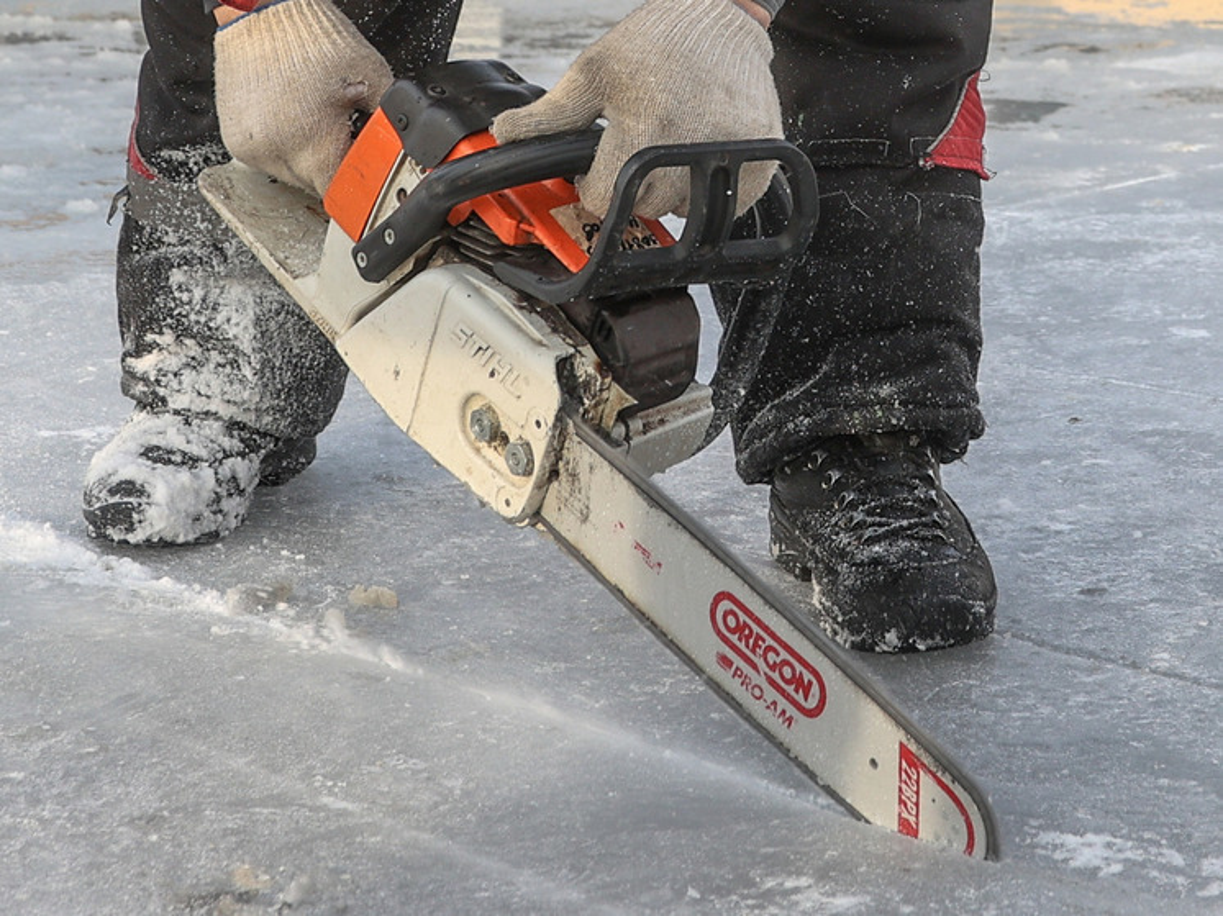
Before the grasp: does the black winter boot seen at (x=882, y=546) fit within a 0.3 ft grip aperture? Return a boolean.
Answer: False
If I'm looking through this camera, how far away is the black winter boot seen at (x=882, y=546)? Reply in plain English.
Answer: It's roughly 5.5 ft from the lens.
